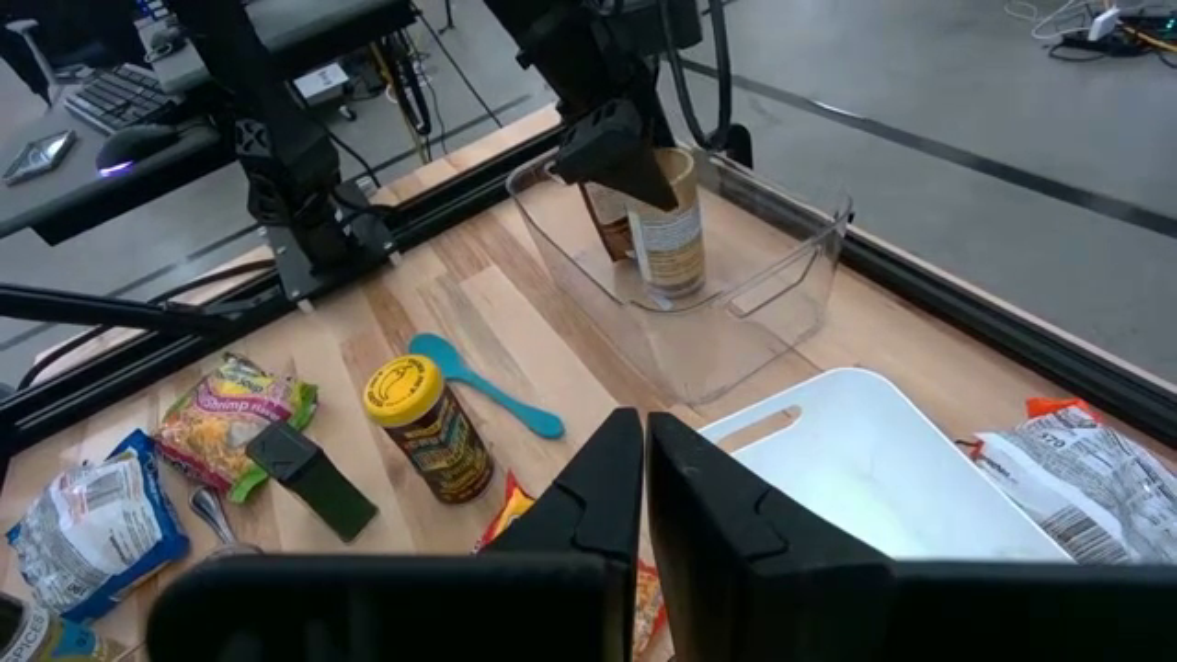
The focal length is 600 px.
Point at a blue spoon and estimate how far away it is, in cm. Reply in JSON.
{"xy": [464, 376], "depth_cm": 51.3}
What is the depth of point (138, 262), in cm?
277.8
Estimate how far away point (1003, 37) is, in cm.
261.4
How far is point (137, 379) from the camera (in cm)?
60.6
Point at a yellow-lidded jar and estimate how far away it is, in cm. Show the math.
Pixel: (411, 403)
Edges: (404, 452), (461, 405)
Apparent span = √((461 − 404)² + (452 − 405)²) = 74 px
Physical span ≈ 4.6 cm
Depth = focal length × physical span ÷ apparent span = 600 × 4.6 ÷ 74 = 37.3 cm
